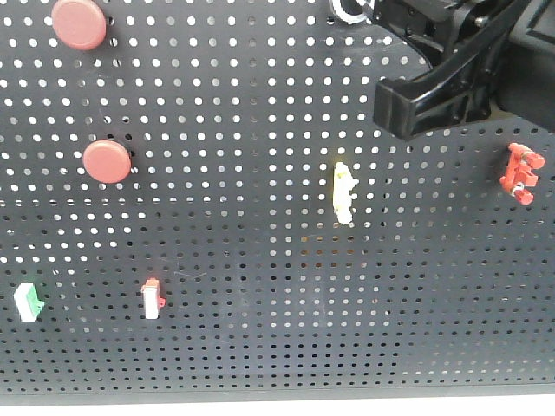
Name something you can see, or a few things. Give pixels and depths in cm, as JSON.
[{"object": "upper red push button", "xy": [80, 24], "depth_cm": 31.6}, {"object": "large red push button", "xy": [107, 161], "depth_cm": 36.4}, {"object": "black perforated pegboard panel", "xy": [199, 198], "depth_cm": 40.7}]
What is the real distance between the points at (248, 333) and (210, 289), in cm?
7.1
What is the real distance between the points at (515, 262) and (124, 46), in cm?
43.4
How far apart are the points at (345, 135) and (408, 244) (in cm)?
13.7
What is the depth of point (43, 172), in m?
0.391
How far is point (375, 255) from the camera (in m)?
0.441
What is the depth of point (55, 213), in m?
0.410
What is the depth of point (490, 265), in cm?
45.3
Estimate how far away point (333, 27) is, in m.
0.346
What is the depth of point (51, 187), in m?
0.396
